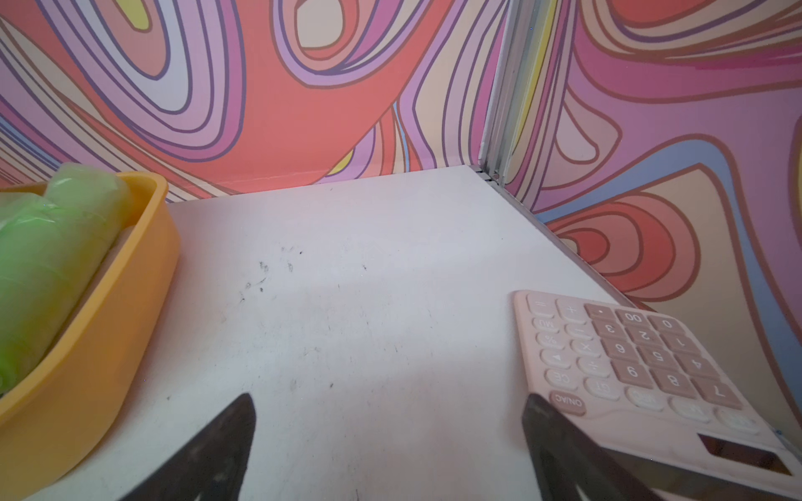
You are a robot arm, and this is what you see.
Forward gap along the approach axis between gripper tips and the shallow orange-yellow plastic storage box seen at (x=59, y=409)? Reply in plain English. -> Roughly 2.2 centimetres ahead of the tips.
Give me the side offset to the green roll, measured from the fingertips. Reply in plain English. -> From here, 20.7 centimetres to the left.
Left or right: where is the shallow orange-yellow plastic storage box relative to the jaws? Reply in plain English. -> Confirmed: left.
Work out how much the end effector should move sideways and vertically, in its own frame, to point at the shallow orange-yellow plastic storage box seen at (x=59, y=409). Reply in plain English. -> It's 15.4 centimetres to the left and 3.3 centimetres down.
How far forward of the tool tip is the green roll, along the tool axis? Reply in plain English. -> Roughly 9.8 centimetres ahead of the tips.
